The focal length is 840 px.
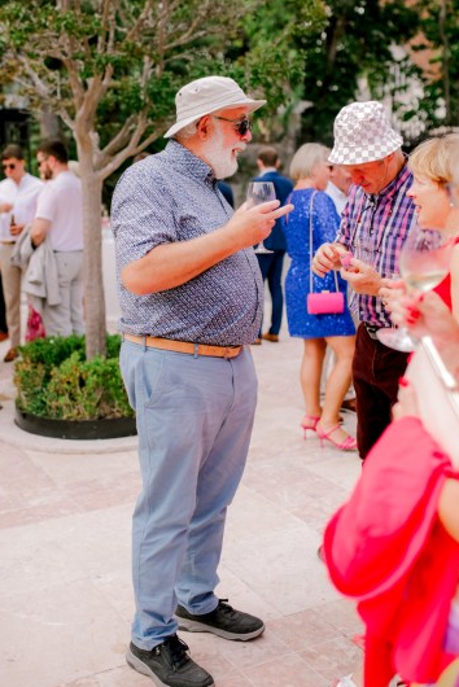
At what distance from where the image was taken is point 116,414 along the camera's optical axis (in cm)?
569

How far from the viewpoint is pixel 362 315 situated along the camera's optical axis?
3599 millimetres

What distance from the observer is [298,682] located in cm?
297

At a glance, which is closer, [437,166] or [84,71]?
[437,166]

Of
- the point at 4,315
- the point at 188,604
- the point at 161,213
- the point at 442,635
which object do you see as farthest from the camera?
the point at 4,315

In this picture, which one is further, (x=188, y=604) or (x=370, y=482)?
(x=188, y=604)

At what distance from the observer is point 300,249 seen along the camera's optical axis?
18.4 ft

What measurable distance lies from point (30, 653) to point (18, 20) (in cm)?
402

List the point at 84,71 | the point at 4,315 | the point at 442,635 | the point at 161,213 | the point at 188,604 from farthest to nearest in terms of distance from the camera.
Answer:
1. the point at 4,315
2. the point at 84,71
3. the point at 188,604
4. the point at 161,213
5. the point at 442,635

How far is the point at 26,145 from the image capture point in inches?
495

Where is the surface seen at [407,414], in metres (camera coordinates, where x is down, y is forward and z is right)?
(0.14, 1.67, 0.36)

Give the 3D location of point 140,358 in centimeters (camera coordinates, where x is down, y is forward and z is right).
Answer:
(5, 285, -30)

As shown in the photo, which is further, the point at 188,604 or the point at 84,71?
the point at 84,71

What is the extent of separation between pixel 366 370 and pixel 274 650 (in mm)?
1211

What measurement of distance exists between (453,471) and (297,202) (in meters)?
4.07

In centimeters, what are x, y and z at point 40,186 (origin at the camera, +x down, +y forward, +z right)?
(-155, 818, -185)

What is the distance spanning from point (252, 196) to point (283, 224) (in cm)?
308

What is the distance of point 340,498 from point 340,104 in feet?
49.2

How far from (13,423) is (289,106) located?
12.1 metres

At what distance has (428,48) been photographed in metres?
18.5

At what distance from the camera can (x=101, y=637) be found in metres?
3.27

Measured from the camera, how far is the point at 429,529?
1.54 m

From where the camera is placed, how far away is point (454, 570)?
1.58 metres
